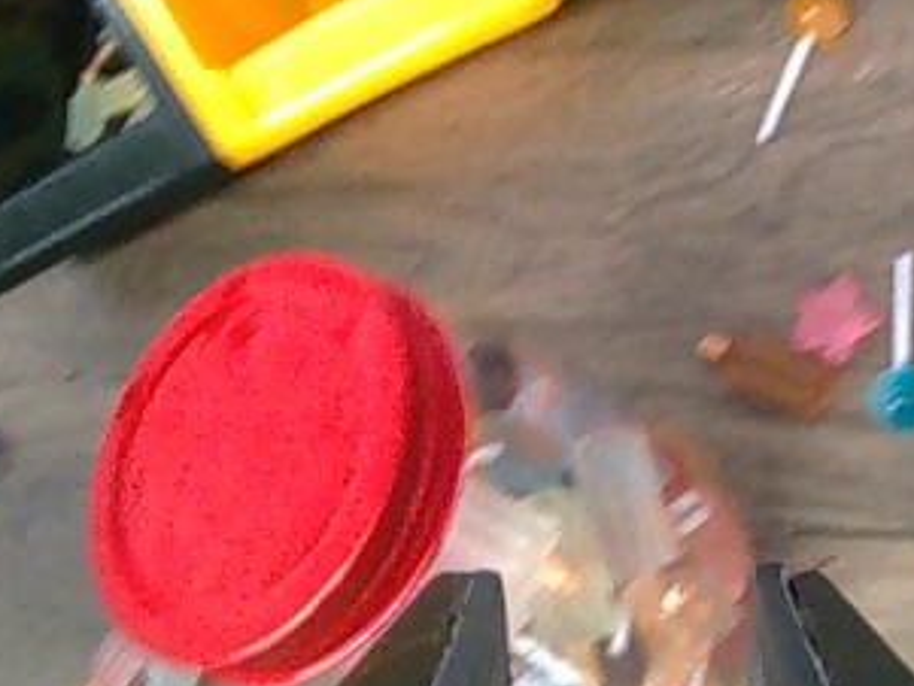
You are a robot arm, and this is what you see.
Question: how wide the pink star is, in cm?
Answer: 1.9 centimetres

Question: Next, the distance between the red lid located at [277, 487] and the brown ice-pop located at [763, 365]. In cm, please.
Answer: 14.2 centimetres

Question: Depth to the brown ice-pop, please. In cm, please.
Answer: 28.3 centimetres

